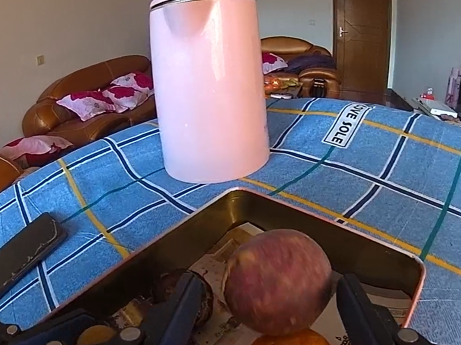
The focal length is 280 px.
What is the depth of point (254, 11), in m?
0.24
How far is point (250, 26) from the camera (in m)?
0.24
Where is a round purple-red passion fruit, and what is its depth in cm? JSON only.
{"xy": [277, 282], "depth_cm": 10.7}
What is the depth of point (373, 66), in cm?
361.7
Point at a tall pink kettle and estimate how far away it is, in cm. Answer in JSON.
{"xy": [204, 30], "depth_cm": 21.9}
